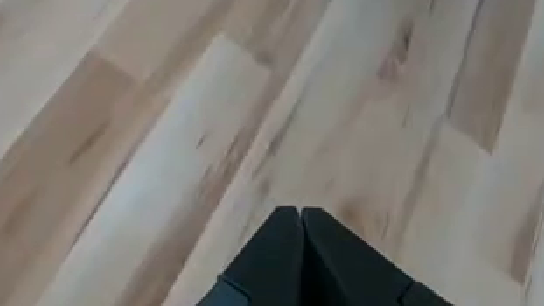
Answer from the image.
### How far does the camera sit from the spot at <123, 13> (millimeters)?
It's about 270mm away.

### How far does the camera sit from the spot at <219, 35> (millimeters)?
It's about 290mm away.

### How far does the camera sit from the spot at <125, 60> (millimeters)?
It's about 264mm away.

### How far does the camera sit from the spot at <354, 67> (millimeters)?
It's about 320mm away.

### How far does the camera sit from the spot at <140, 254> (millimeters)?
It's about 241mm away.

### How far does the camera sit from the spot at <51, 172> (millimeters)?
It's about 236mm away.

